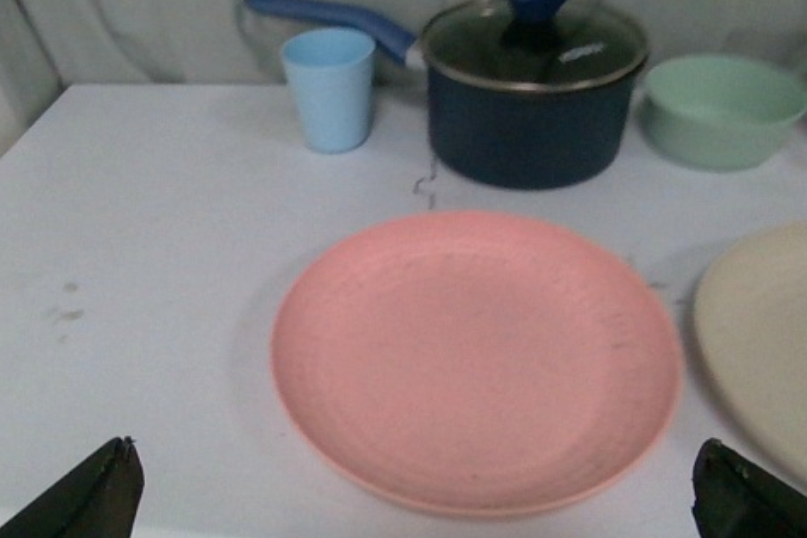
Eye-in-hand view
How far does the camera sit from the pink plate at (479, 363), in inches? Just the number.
16.2
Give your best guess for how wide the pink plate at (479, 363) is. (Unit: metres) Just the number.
0.225
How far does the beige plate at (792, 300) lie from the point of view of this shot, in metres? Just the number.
0.418
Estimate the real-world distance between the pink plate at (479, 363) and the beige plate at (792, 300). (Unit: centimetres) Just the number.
20.1
